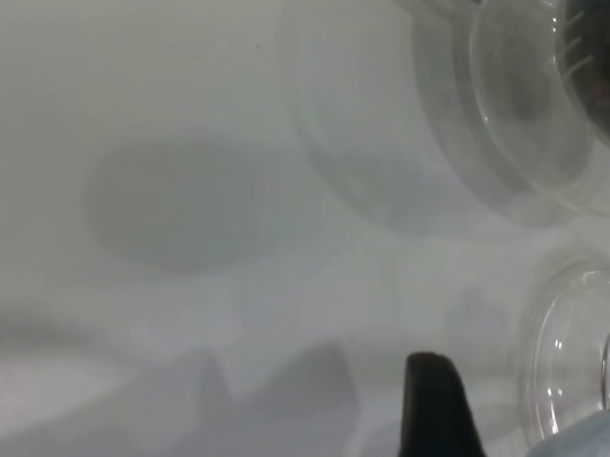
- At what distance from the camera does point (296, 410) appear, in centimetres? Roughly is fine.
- 18 centimetres
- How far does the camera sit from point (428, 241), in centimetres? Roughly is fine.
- 22 centimetres
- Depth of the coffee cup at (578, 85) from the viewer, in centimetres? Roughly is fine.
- 20 centimetres
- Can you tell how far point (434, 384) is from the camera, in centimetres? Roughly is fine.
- 11 centimetres
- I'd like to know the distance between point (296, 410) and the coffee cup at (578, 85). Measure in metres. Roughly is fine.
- 0.12 metres
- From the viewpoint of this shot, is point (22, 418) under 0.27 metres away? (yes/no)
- yes
